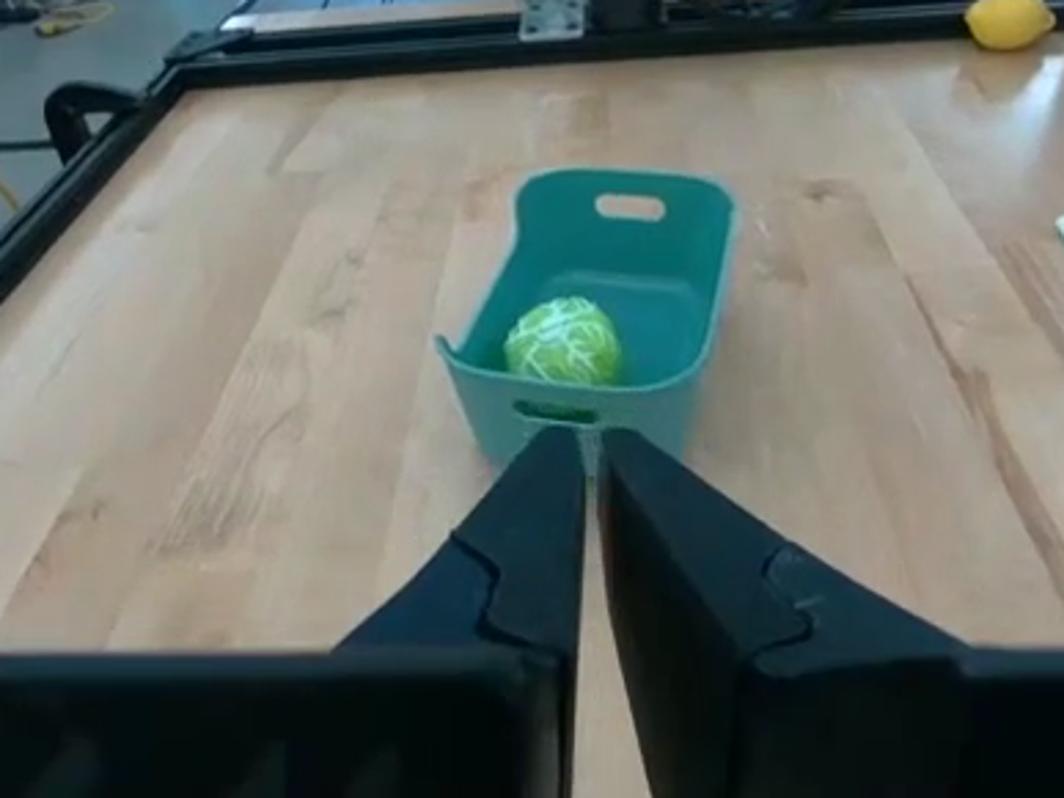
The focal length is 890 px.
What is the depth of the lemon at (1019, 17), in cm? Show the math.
Physical size ≈ 6.0 cm
Edge pixels: (966, 17), (1054, 17)
Size in pixels = 1054 - 966 = 88 px
Distance from the camera = focal length * physical size / size in pixels = 890 * 6.0 / 88 = 60.7 cm
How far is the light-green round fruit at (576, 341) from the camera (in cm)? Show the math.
Physical size ≈ 4.5 cm
Edge pixels: (507, 341), (617, 341)
Size in pixels = 617 - 507 = 110 px
Distance from the camera = focal length * physical size / size in pixels = 890 * 4.5 / 110 = 36.4 cm
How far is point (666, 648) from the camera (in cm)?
7.7
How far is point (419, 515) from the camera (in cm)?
34.7
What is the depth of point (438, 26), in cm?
73.8
